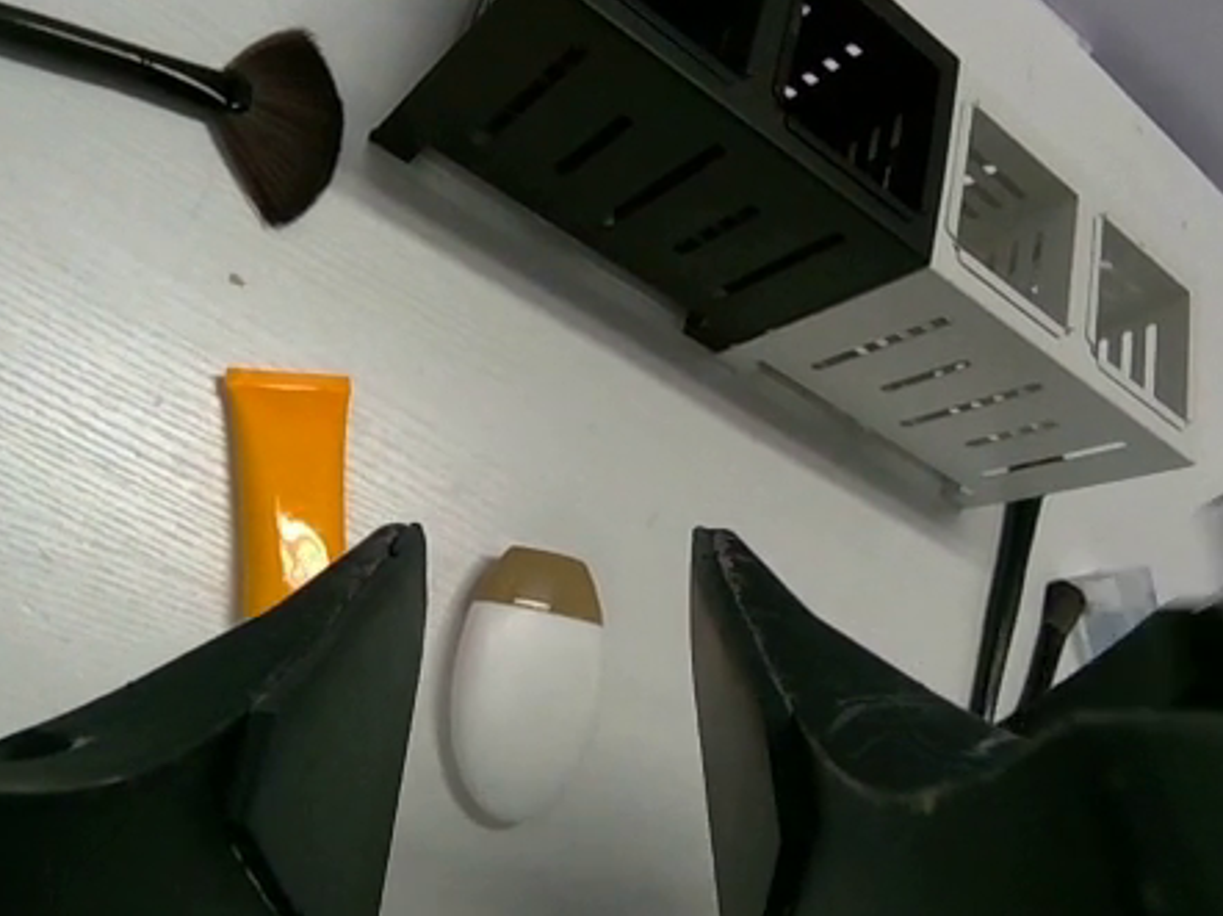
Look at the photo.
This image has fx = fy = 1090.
Jaw opening for the egg? Use a full sentence. -> The estimated width of the egg is 5.9 centimeters.
Could you estimate how far the tube is from the camera? Use a full sentence. -> The tube has a depth from the camera of 37.7 centimeters.
how long is the thing, the egg
Use a full sentence. -> Based on the photo, the length of the egg is estimated at 10.3 centimeters.
What's the straight distance from the egg @ x=518, y=682 over to the tube @ x=283, y=488? Use a full sentence. -> A straight line from the egg to the tube would be 11.1 centimeters long.
